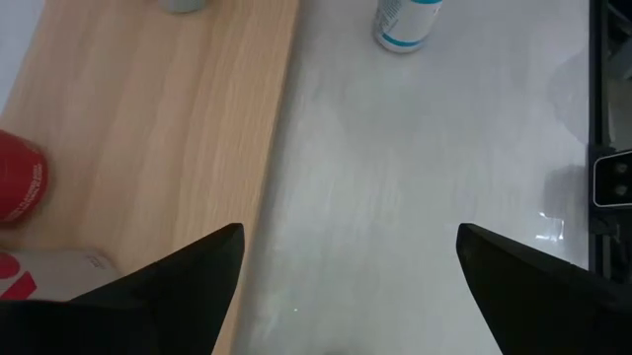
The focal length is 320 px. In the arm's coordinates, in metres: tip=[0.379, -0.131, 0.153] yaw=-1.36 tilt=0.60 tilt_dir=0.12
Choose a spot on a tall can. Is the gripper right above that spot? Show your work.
Tall can: at (405, 16)
Where the gripper would land: (321, 251)
Error right in the image ≈ 0.065 m
Error up in the image ≈ 0.181 m
Image right, in the arm's axes = (cos(yaw), sin(yaw)) = (cos(-1.36), sin(-1.36)) = (0.209, -0.978)
Image up, in the arm's axes = (-sin(yaw), cos(yaw)) = (0.978, 0.209)
Move = error right · image right + error up · image up = 0.065 · (0.209, -0.978) + 0.181 · (0.978, 0.209) = (0.191, -0.026) m
Goal = tip + move = (0.379, -0.131) + (0.191, -0.026) = (0.570, -0.157) m
Length of the move = √(0.191² + (-0.026)²) = 0.193 m
Lined up (within 0.02 m)? 0.193 ≥ 0.02, so no
